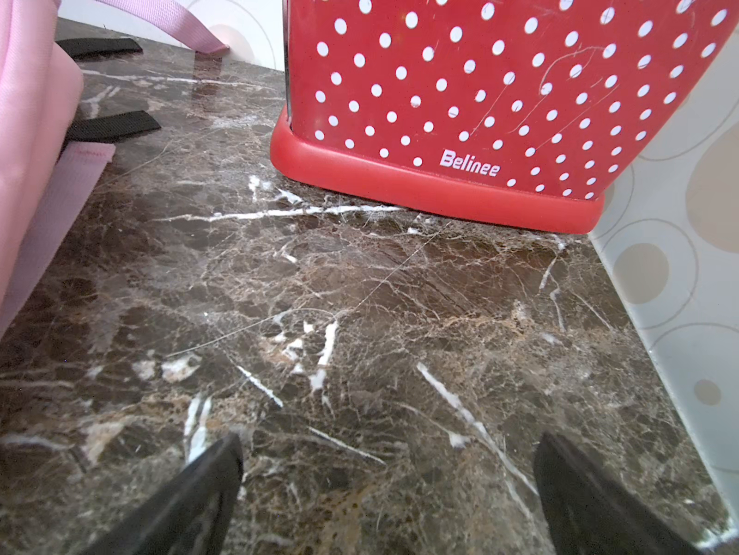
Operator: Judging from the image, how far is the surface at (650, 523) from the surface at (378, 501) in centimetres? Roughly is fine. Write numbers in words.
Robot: eleven centimetres
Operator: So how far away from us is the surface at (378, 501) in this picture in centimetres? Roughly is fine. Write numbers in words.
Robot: fourteen centimetres
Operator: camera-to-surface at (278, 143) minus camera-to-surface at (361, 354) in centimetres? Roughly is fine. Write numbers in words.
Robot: four centimetres
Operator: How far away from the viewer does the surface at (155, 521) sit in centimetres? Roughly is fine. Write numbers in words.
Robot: seven centimetres
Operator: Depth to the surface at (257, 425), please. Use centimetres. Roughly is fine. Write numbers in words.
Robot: fifteen centimetres
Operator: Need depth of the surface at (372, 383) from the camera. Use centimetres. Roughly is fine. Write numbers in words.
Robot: seventeen centimetres
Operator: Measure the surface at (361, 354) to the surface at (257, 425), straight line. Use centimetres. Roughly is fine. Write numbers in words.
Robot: six centimetres
